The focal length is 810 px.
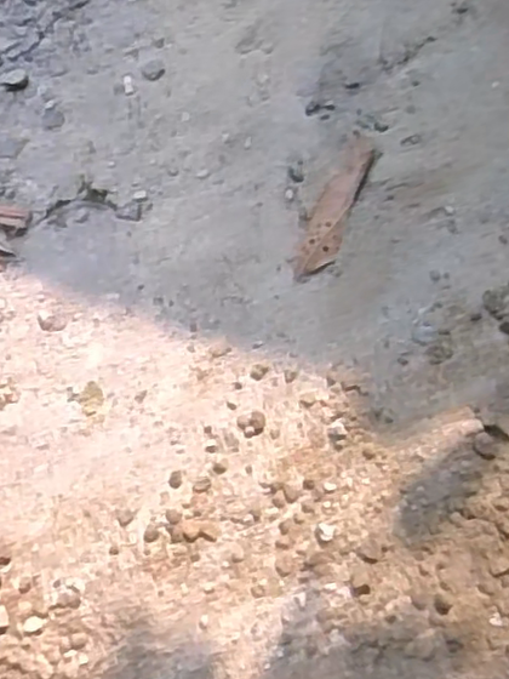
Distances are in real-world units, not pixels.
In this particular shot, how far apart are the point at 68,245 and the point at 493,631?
2.305 feet

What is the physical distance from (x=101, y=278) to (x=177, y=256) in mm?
105

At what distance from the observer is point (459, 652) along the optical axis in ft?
2.858

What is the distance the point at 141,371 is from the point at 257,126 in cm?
39.2

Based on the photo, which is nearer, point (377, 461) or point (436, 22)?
point (377, 461)

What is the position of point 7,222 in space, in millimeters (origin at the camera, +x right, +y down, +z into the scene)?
(-336, -159, 1090)

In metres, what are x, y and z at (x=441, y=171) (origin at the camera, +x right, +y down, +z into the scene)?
(0.246, -0.222, 1.074)

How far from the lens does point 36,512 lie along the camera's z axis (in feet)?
3.094

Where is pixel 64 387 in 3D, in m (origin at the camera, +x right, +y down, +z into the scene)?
(-0.238, 0.060, 1.009)

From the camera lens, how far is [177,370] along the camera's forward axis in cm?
100.8

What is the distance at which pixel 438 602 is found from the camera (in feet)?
2.932

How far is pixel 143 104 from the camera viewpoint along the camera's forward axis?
1.169 m

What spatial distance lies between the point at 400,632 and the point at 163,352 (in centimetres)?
43.0

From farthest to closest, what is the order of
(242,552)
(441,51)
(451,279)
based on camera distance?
(441,51)
(451,279)
(242,552)

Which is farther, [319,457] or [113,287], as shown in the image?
[113,287]

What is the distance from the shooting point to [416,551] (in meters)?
0.914

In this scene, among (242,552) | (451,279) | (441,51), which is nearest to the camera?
(242,552)

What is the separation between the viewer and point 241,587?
0.908 meters

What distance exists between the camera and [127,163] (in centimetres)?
113.4

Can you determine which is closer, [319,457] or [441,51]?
[319,457]

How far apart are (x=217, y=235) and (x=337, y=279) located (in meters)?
0.173

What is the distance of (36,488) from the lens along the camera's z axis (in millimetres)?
955

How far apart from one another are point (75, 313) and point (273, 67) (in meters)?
0.463
